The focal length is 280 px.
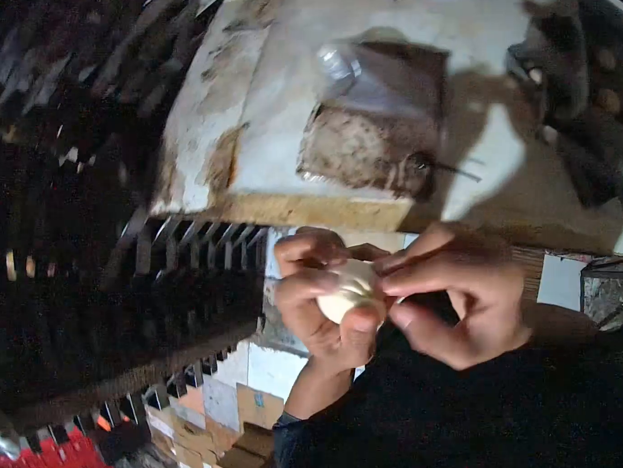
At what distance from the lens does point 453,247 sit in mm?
146

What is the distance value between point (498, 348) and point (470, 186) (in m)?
0.418

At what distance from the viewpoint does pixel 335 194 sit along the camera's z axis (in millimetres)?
550

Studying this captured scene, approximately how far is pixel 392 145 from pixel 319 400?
18.53 inches

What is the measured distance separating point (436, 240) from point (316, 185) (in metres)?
0.420

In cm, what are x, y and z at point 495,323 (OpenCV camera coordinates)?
(11.2, 5.5, 13.9)

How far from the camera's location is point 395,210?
52.0 cm

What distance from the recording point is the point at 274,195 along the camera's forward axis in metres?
0.592

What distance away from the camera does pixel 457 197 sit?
484mm

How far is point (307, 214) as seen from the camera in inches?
22.58

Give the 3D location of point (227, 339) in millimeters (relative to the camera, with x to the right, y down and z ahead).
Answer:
(-514, 608, 1515)

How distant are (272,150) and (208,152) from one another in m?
0.195

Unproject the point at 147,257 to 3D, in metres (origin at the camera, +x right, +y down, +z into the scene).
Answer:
(-0.566, 0.070, 0.833)

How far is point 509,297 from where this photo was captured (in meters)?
0.134

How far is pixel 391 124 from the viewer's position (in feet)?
1.730

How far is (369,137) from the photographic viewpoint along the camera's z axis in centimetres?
54.1

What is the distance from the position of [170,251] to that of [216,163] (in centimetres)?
44.2
